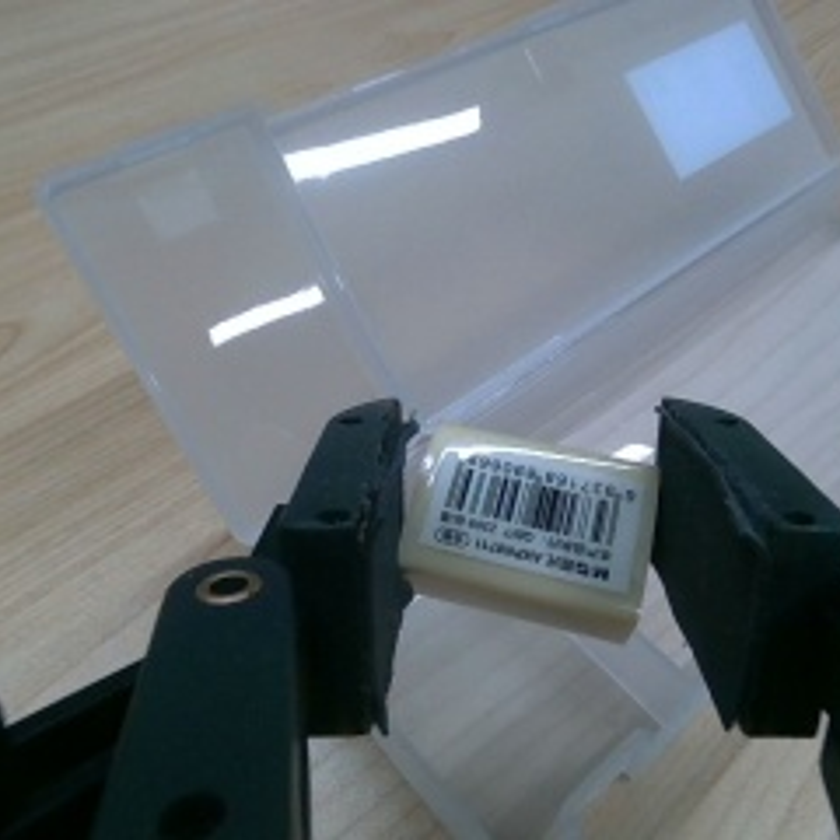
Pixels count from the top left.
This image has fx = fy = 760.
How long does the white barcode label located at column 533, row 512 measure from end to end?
close to 0.024 m
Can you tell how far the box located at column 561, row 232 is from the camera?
That's 0.181 m.
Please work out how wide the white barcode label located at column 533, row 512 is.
About 0.014 m, judging by the image.
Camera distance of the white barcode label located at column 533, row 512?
Somewhere near 0.087 m.
